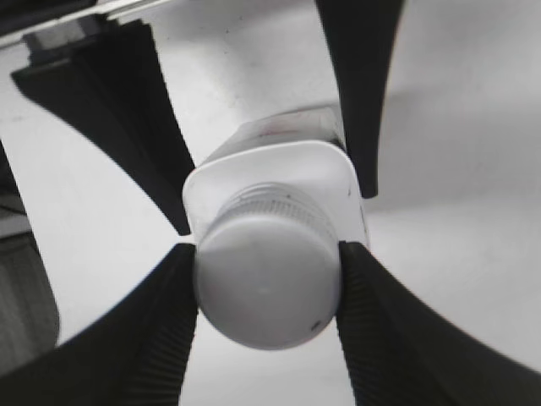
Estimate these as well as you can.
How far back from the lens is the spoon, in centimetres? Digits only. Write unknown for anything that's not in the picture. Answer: unknown
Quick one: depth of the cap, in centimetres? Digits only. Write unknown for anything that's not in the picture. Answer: 10.0
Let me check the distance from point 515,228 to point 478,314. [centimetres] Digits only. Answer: 5.0
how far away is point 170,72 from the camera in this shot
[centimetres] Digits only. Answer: 21.8
